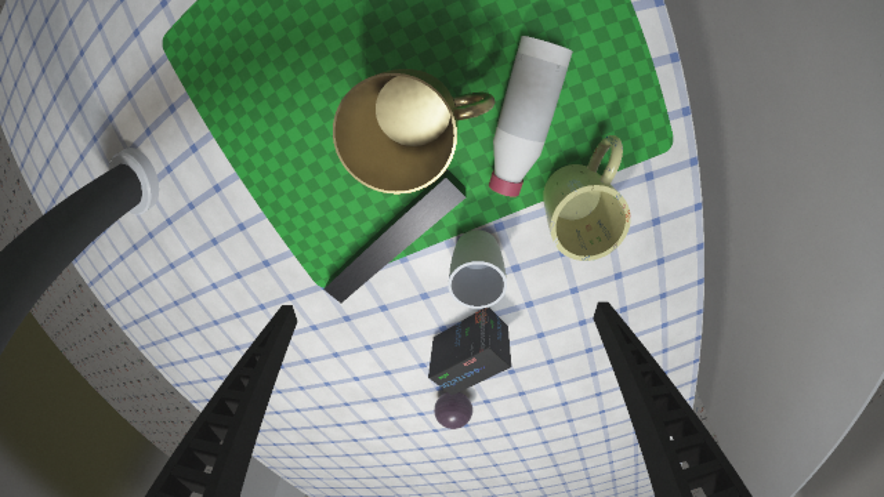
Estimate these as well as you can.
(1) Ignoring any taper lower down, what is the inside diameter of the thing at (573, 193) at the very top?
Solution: ~64 millimetres
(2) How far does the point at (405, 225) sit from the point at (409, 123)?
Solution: ~99 millimetres
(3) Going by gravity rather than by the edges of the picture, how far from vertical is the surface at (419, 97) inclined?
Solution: ~90°
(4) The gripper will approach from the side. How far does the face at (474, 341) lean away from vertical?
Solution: ~0°
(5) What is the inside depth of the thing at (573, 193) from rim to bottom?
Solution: ~63 millimetres
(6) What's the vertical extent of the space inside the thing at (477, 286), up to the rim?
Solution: ~58 millimetres
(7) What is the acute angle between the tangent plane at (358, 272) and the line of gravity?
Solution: ~90°
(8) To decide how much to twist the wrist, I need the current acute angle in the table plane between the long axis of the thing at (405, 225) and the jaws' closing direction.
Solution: ~44°
